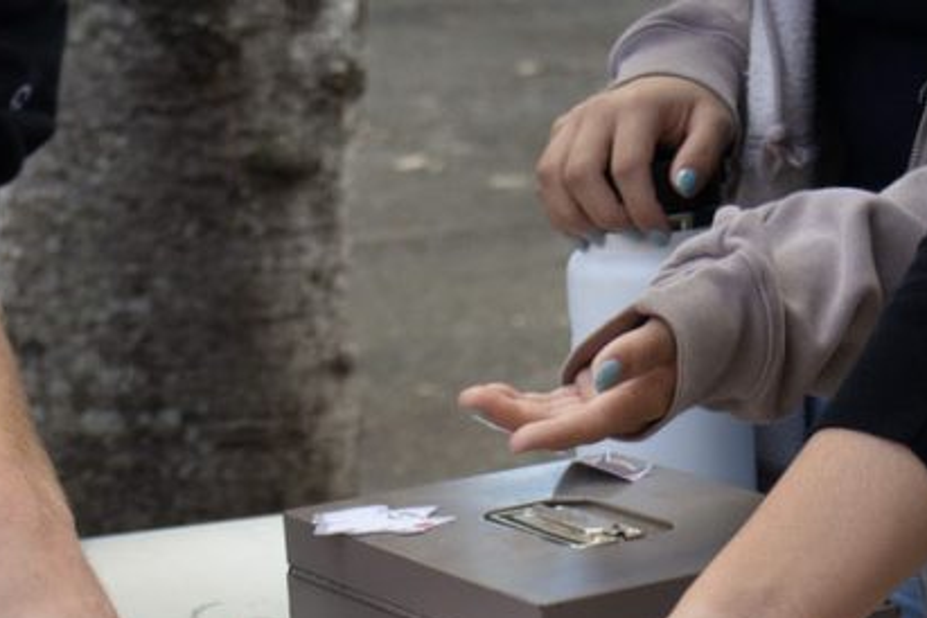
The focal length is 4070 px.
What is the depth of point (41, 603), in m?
1.543
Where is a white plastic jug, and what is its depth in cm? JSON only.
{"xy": [616, 292], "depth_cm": 190.1}
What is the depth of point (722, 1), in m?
1.995
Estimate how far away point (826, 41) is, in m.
1.928
